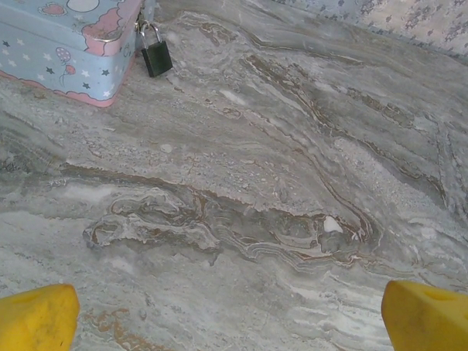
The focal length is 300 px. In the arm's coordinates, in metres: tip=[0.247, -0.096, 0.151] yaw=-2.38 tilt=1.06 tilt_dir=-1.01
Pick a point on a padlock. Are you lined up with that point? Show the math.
Padlock: pixel (155, 53)
Spot straight below the gripper: (160, 345)
Gap right in the picture ≈ -0.042 m
Gap up in the picture ≈ 0.268 m
Picture right, in the arm's axes = (cos(yaw), sin(yaw)) = (cos(-2.38), sin(-2.38)) = (-0.724, -0.690)
Picture up, in the arm's axes = (-sin(yaw), cos(yaw)) = (0.690, -0.724)
Move = gap right × picture right + gap up × picture up = -0.042 × (-0.724, -0.690) + 0.268 × (0.690, -0.724) = (0.215, -0.165) m
Goal = tip + move = (0.247, -0.096) + (0.215, -0.165) = (0.462, -0.261) m
Distance to move = √(0.215² + (-0.165)²) = 0.271 m
Lined up (within 0.02 m)? 0.271 ≥ 0.02, so no
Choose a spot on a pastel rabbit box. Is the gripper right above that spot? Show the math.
Pastel rabbit box: pixel (71, 48)
Spot straight below the gripper: (160, 345)
Gap right in the picture ≈ -0.103 m
Gap up in the picture ≈ 0.196 m
Picture right, in the arm's axes = (cos(yaw), sin(yaw)) = (cos(-2.38), sin(-2.38)) = (-0.724, -0.690)
Picture up, in the arm's axes = (-sin(yaw), cos(yaw)) = (0.690, -0.724)
Move = gap right × picture right + gap up × picture up = -0.103 × (-0.724, -0.690) + 0.196 × (0.690, -0.724) = (0.210, -0.071) m
Goal = tip + move = (0.247, -0.096) + (0.210, -0.071) = (0.457, -0.167) m
Distance to move = √(0.210² + (-0.071)²) = 0.222 m
Lined up (within 0.02 m)? 0.222 ≥ 0.02, so no
